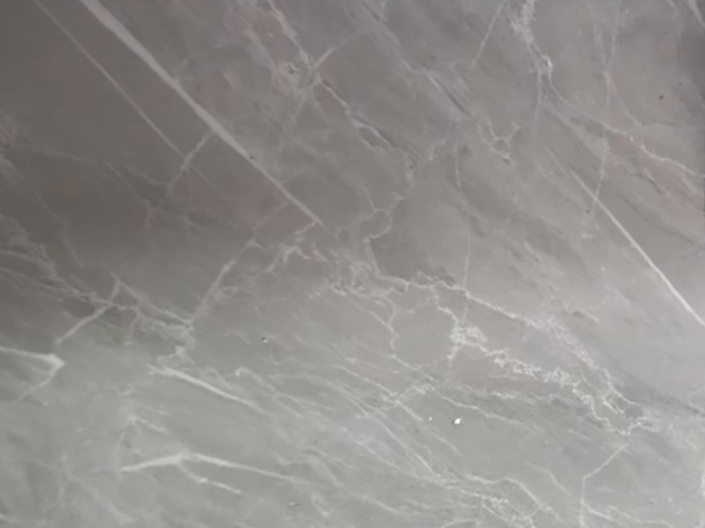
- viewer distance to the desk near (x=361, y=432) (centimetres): 20.6
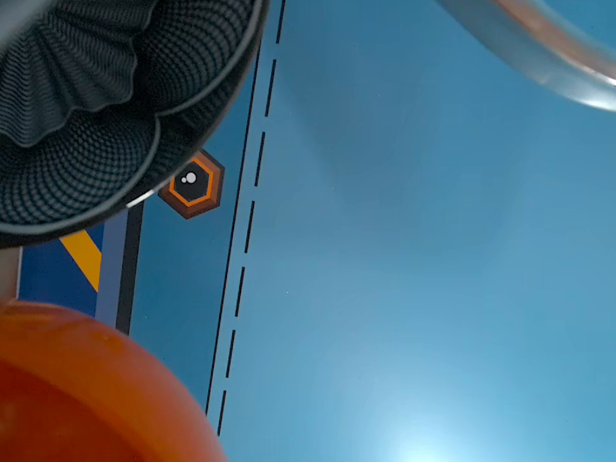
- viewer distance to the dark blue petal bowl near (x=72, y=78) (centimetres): 11.2
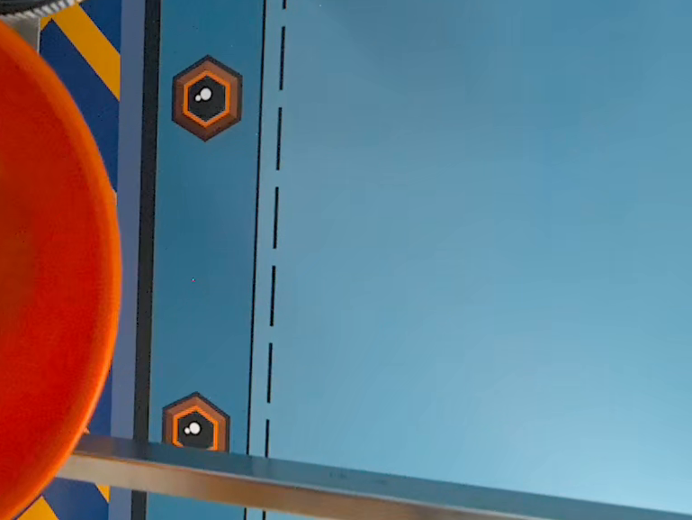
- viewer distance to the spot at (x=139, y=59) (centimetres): 36.0
